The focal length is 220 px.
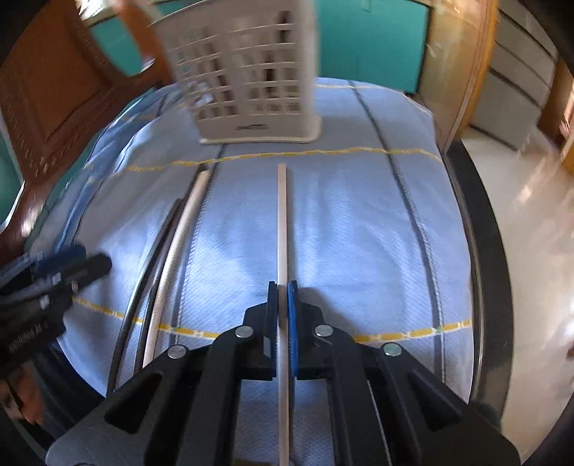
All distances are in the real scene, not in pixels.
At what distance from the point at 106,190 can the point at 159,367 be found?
0.783ft

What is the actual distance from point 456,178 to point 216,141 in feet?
3.245

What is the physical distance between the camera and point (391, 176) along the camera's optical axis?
0.166 metres

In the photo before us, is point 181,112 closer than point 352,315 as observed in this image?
No

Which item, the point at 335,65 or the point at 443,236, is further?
the point at 335,65

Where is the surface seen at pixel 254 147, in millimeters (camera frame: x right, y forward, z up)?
(-29, 208, 85)

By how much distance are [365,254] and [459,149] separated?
121.8 centimetres

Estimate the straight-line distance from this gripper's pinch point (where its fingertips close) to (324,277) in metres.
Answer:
0.025

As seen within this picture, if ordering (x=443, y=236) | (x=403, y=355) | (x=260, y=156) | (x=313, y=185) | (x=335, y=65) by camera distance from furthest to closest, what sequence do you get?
(x=335, y=65)
(x=260, y=156)
(x=313, y=185)
(x=443, y=236)
(x=403, y=355)

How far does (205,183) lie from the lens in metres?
0.187

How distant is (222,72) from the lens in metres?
0.150

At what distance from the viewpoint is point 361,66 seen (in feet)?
3.537

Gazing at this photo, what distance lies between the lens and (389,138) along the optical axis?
19.5cm

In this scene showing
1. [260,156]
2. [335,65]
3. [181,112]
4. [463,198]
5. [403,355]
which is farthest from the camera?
[335,65]

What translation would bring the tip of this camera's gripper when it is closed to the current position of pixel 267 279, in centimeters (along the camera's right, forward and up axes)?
(-1.1, 0.4, 0.8)

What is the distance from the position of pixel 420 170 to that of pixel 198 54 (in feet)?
0.729

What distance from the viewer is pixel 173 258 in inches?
5.79

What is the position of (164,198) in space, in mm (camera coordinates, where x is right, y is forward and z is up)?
(-112, 183, 32)

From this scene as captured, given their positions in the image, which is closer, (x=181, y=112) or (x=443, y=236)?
(x=443, y=236)

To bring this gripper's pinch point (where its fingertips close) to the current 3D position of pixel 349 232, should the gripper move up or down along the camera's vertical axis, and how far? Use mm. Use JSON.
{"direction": "up", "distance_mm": 36}

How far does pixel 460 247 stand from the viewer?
0.410 feet

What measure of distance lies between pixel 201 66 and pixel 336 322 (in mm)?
224

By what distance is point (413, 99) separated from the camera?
1.118 meters

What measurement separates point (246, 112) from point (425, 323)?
0.222 m

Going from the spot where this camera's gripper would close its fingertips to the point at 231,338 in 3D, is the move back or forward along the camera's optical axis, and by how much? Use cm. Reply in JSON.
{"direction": "back", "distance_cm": 5.2}

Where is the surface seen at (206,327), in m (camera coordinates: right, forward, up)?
(-0.047, 0.121, -0.058)

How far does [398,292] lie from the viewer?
11.6 cm
